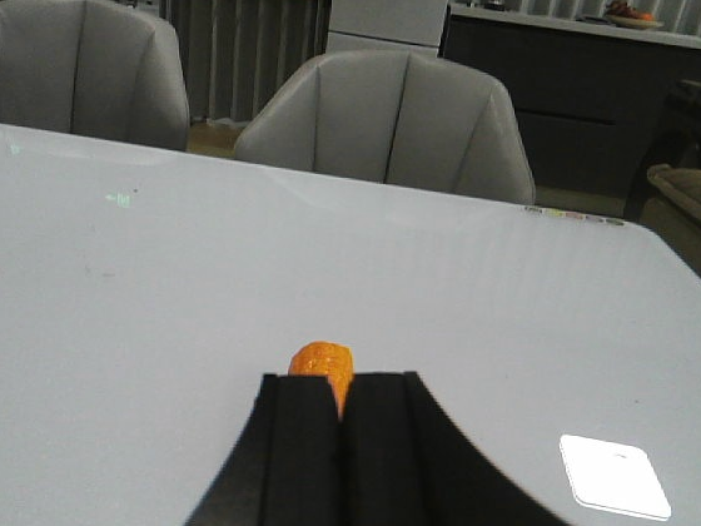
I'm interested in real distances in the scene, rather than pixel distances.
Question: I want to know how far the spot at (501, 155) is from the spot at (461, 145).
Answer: ~69 millimetres

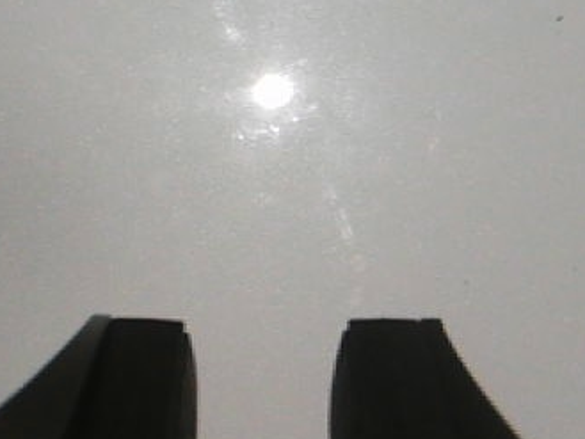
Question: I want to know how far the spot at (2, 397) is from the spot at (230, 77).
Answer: ~190 millimetres

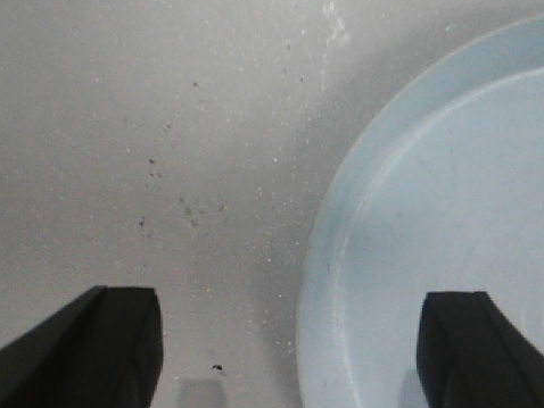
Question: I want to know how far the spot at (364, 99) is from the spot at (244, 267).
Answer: ~70 millimetres

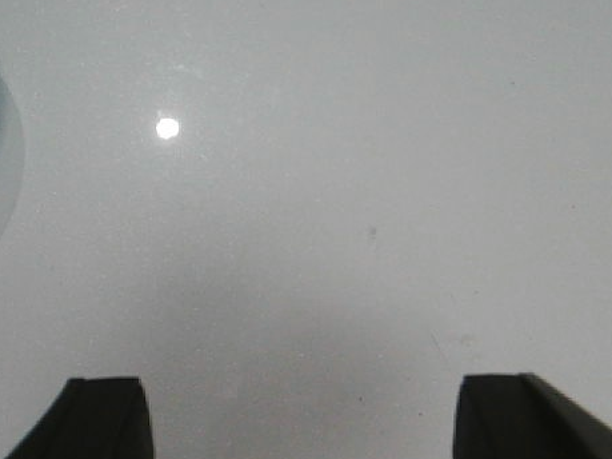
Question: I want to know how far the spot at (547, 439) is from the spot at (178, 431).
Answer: ~209 millimetres

